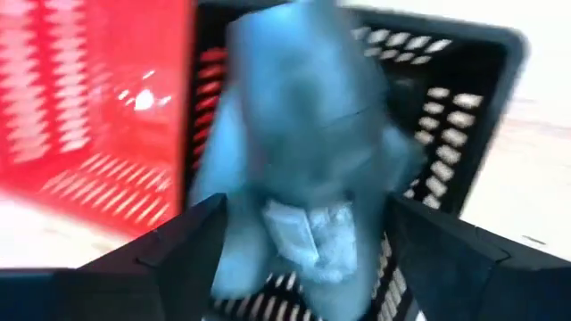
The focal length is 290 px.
What direction, left or right, puts the gripper in line with the black basket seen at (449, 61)?
Right.

In its own camera frame, must the tool tip rise or drop to point straight at the black basket?
Up.

Given the gripper's current pointing direction, how far ahead of the fingertips is the black basket?
About 1.0 inches.

